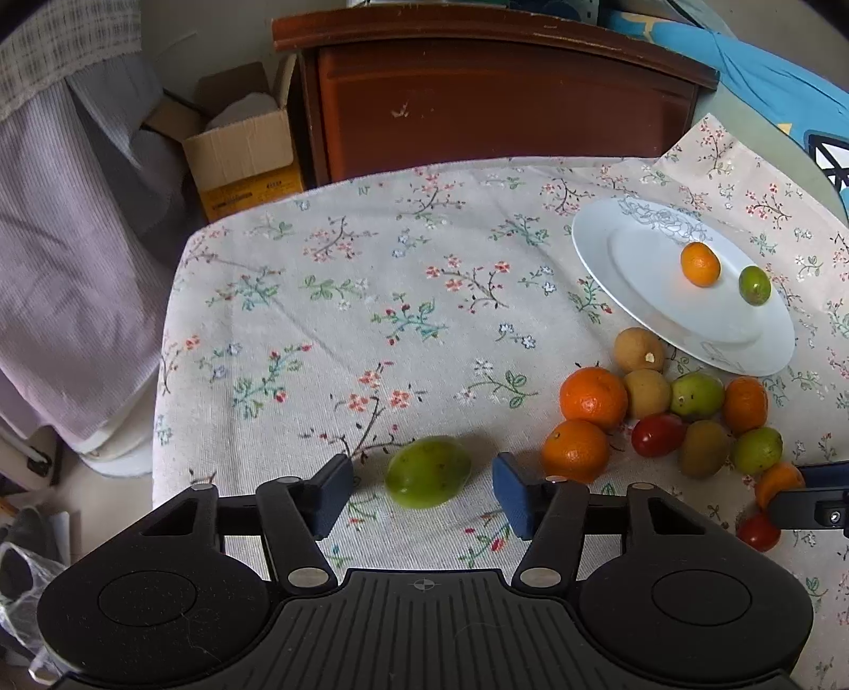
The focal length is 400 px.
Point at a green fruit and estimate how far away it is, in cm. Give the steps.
Location: (429, 471)
Edges: (413, 441), (444, 503)
Apparent size = √((444 − 413)² + (503 − 441)²) = 69 px
Real size ≈ 2.6 cm
Depth = focal length × real size ÷ apparent size = 400 × 2.6 ÷ 69 = 15.1 cm
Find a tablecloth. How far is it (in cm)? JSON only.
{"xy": [372, 298], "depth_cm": 23.5}
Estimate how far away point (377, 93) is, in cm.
25.9
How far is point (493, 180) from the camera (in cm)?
32.1
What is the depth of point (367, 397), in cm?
19.0
